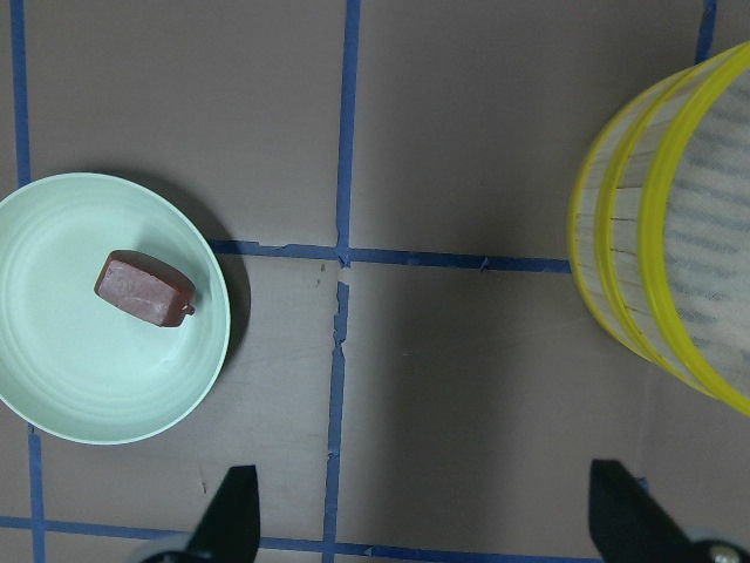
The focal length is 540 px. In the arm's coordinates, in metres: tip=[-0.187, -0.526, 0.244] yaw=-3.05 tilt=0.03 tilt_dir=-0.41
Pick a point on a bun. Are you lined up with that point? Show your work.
Bun: pixel (144, 289)
Where the gripper would land: (404, 324)
Offset right in the image ≈ -0.178 m
Offset up in the image ≈ 0.035 m
Image right, in the arm's axes = (cos(yaw), sin(yaw)) = (cos(-3.05), sin(-3.05)) = (-0.996, -0.091)
Image up, in the arm's axes = (-sin(yaw), cos(yaw)) = (0.091, -0.996)
Move = offset right · image right + offset up · image up = -0.178 · (-0.996, -0.091) + 0.035 · (0.091, -0.996) = (0.180, -0.019) m
New position = tip + move = (-0.187, -0.526) + (0.180, -0.019) = (-0.007, -0.545) m
Distance to move = √(0.180² + (-0.019)²) = 0.181 m
Lined up (within 0.02 m)? 0.181 ≥ 0.02, so no
